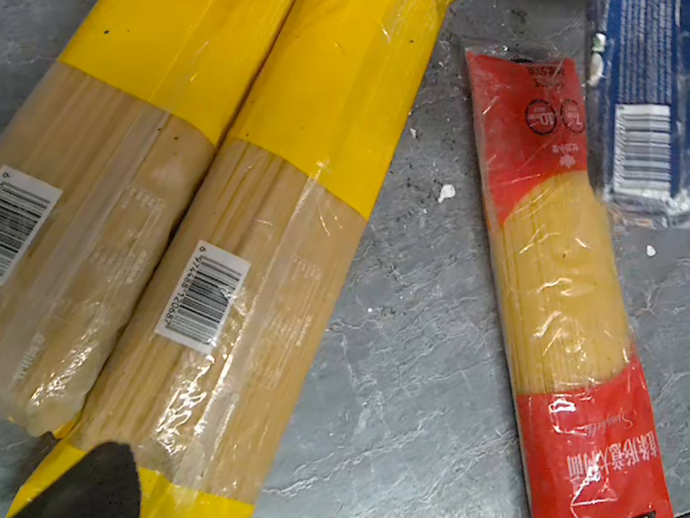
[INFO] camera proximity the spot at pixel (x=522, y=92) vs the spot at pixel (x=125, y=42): the spot at pixel (x=125, y=42)
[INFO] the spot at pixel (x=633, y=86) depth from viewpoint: 235 millimeters
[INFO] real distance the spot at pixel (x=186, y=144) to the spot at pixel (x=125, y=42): 51 millimeters
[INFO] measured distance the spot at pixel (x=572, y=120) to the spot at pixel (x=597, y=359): 129 millimeters
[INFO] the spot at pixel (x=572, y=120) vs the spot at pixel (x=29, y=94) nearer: the spot at pixel (x=29, y=94)
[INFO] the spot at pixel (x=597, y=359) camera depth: 325 millimeters
